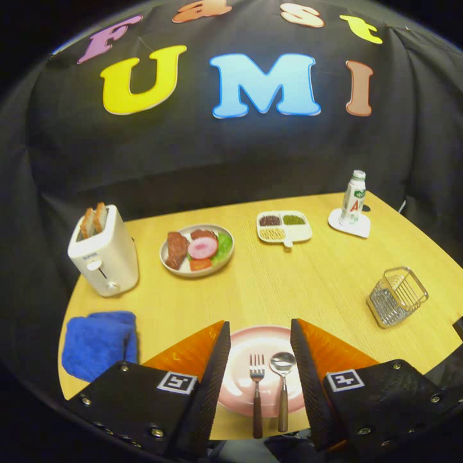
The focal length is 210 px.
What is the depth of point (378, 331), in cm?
32.6
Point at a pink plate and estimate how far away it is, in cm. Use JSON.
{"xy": [258, 339], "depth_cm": 31.9}
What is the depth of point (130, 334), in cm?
28.6
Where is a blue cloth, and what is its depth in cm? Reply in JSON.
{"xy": [100, 338], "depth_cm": 24.3}
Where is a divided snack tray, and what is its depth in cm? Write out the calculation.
Location: (283, 233)
Endpoints: (257, 230), (310, 228)
Span in the image = sqrt((310 - 257)^2 + (230 - 228)^2) = 53 px
True span: about 15.8 cm
Distance from the camera = focal length * true span / span in the image = 210 * 15.8 / 53 = 62.6 cm
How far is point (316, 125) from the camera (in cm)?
62.6
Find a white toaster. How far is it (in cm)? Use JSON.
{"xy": [103, 253], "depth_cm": 31.2}
